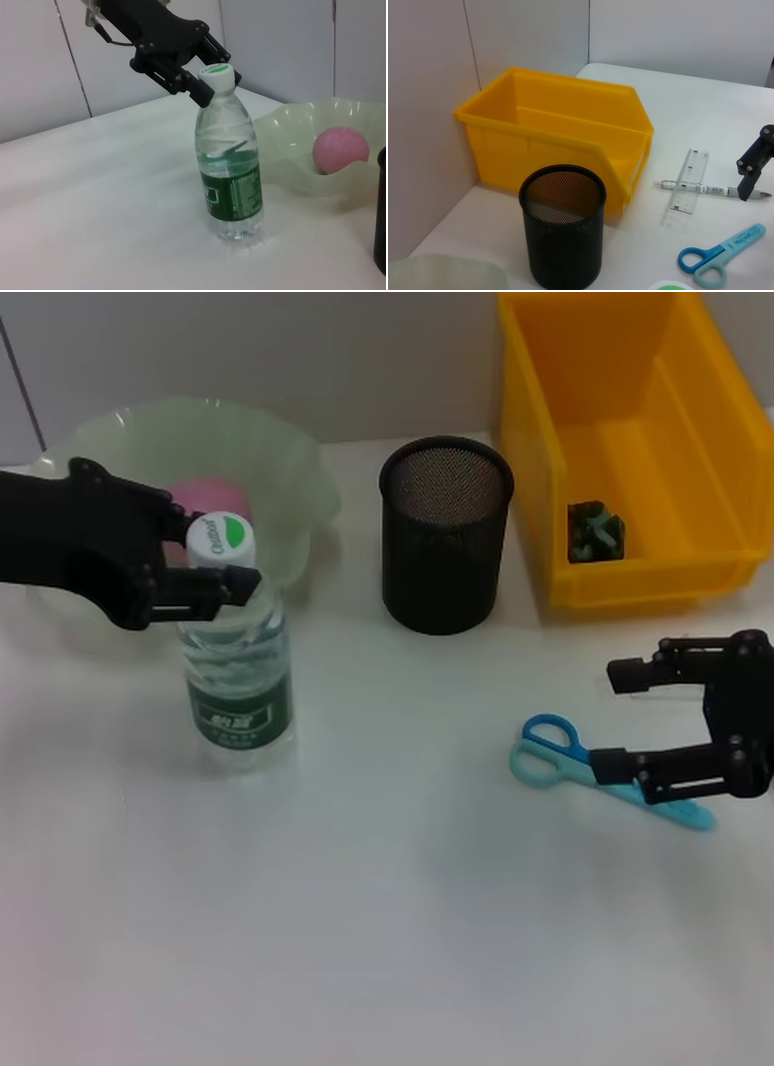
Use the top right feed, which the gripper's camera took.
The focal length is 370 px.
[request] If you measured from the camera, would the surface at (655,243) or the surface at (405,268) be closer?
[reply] the surface at (405,268)
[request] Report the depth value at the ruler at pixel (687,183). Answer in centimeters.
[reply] The depth is 49.9 centimetres.
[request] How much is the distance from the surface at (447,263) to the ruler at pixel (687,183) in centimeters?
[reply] I'd say 31.7 centimetres.
